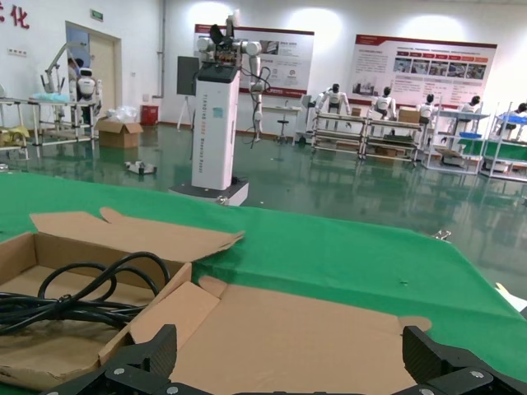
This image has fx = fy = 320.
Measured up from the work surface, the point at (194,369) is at 0.040 m.
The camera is 0.277 m above the work surface.
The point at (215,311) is 0.016 m above the work surface.
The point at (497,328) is 0.000 m above the work surface.
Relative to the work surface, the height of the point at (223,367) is 0.034 m.
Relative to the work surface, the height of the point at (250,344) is 0.017 m.
